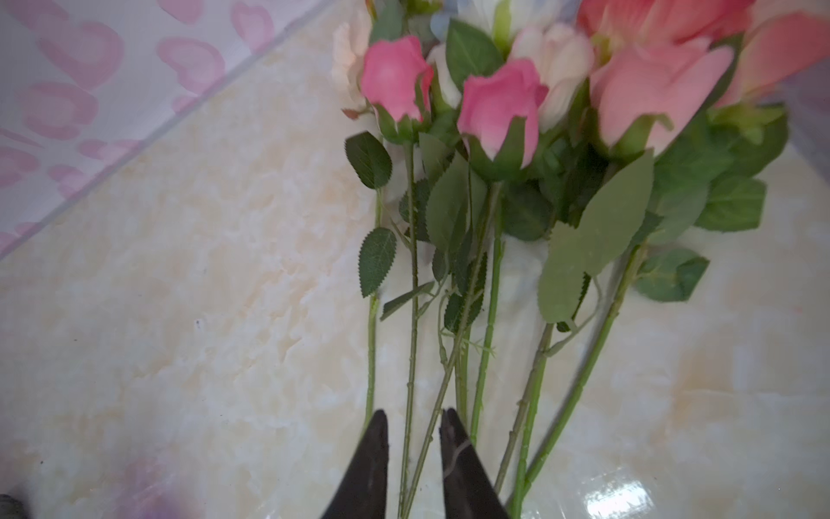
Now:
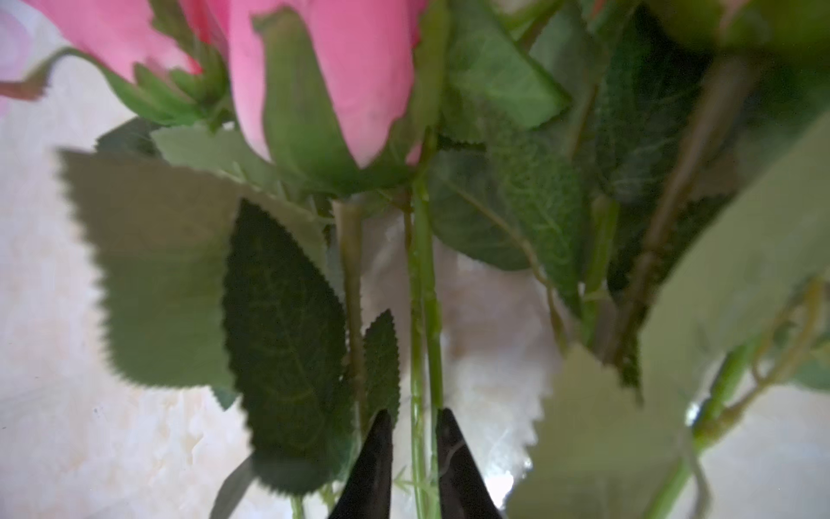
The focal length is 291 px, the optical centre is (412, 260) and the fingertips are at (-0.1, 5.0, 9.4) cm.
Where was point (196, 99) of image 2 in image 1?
[413, 130]
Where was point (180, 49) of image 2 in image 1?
[418, 112]
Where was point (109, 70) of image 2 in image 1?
[387, 114]
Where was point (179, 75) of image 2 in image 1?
[414, 122]
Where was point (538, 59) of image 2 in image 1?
[552, 152]
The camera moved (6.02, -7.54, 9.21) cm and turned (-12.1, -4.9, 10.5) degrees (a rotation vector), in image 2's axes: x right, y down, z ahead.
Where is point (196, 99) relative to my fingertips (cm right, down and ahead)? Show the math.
Match in image 1: (413, 130)
Lens distortion: small
Corrected for the turn = (413, 130) rotated by (12.1, 4.9, -10.5) degrees = (407, 47)
Disparity in x = 407 − 196 = 211 px
Pixels from centre = 407 − 412 = -5 px
Depth = (focal length × move right − pixels from centre × move ahead) ÷ disparity = (291 × 6.02 − (-5) × 9.21) ÷ 211 = (1751.82 − (-46.05)) ÷ 211 = 1797.87 ÷ 211 = 8.5 cm
Right of the camera ≈ -6.3 cm
Down from the camera ≈ -4.4 cm
Offset = (right, down, depth) − fingertips = (-6.3, -4.4, 8.5) − (-0.1, 5.0, 9.4) = (-6.2, -9.4, -0.9) cm
Between the fingers? no
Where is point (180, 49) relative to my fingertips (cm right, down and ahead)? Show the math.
Match in image 1: (418, 112)
Lens distortion: small
Corrected for the turn = (418, 112) rotated by (12.1, 4.9, -10.5) degrees = (408, 23)
Disparity in x = 408 − 180 = 228 px
Pixels from centre = 408 − 412 = -4 px
Depth = (focal length × move right − pixels from centre × move ahead) ÷ disparity = (291 × 6.02 − (-4) × 9.21) ÷ 228 = (1751.82 − (-36.84)) ÷ 228 = 1788.66 ÷ 228 = 7.8 cm
Right of the camera ≈ -6.3 cm
Down from the camera ≈ -5.3 cm
Offset = (right, down, depth) − fingertips = (-6.3, -5.3, 7.8) − (-0.1, 5.0, 9.4) = (-6.2, -10.3, -1.6) cm
Between the fingers? no
